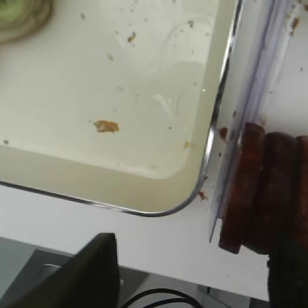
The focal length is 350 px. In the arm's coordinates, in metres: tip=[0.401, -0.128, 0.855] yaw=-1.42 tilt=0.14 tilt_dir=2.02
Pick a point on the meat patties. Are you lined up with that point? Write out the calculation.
Meat patties: at (287, 192)
Going straight down, the gripper lands at: (214, 159)
Error right in the image: about 0.033 m
Error up in the image: about 0.012 m (measured in the arm's xy plane; from this camera angle, the point appears below the landing spot)
Image right, in the arm's axes = (cos(yaw), sin(yaw)) = (cos(-1.42), sin(-1.42)) = (0.150, -0.989)
Image up, in the arm's axes = (-sin(yaw), cos(yaw)) = (0.989, 0.150)
Move = error right * image right + error up * image up = 0.033 * (0.150, -0.989) + 0.012 * (0.989, 0.150) = (0.017, -0.031) m
New position = tip + move = (0.401, -0.128) + (0.017, -0.031) = (0.418, -0.159) m
Length of the move = sqrt(0.017^2 + (-0.031)^2) = 0.035 m
Lined up (within 0.02 m)? 0.035 >= 0.02, so no
